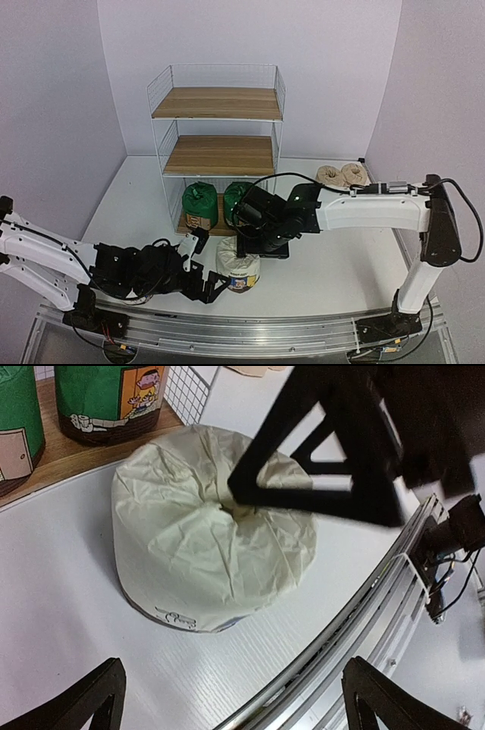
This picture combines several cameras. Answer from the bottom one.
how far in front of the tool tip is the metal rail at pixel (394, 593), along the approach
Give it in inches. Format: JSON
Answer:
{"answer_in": 7.5}
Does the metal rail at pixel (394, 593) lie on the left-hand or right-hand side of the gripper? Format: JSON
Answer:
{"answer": "right"}
